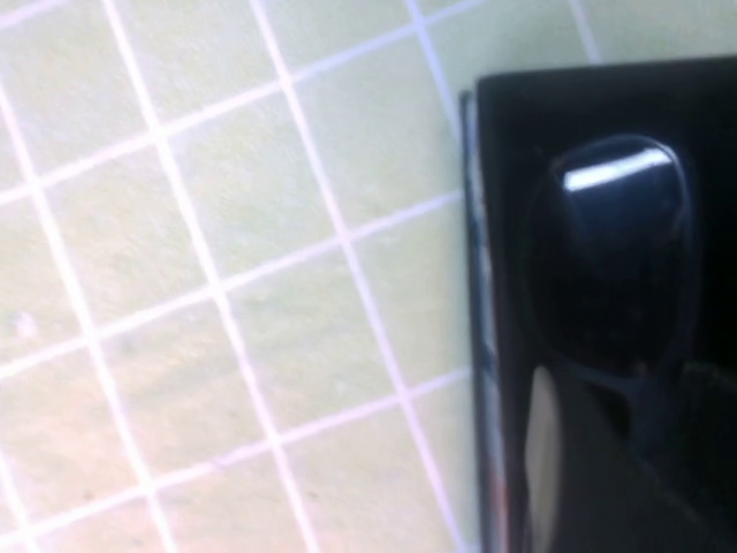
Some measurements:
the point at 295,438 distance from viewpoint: 20.0 cm.
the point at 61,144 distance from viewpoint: 20.6 cm.
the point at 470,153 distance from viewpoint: 19.1 cm.
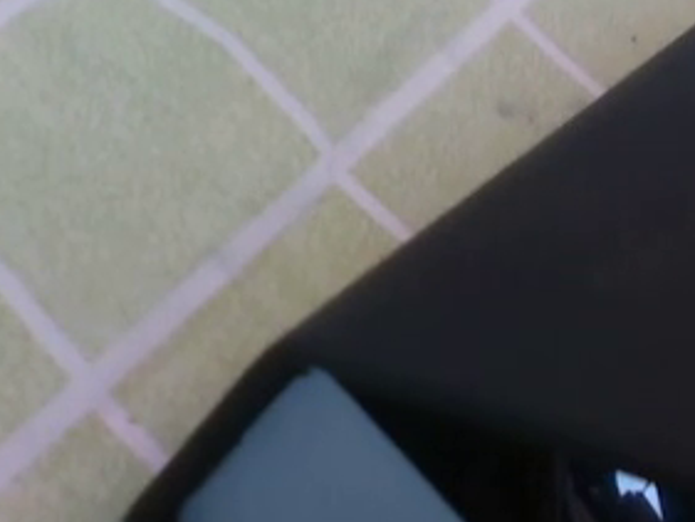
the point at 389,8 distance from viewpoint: 19.9 cm.
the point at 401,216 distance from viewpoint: 18.2 cm.
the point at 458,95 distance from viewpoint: 19.7 cm.
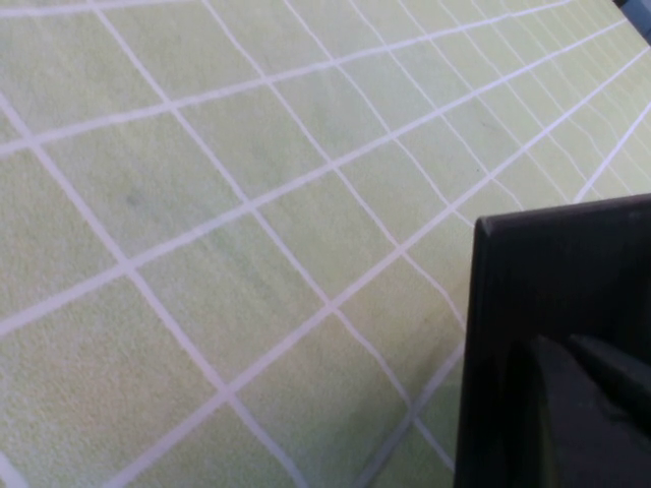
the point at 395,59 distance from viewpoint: 29.2 cm.
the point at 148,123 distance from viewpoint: 17.8 cm.
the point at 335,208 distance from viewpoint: 20.8 cm.
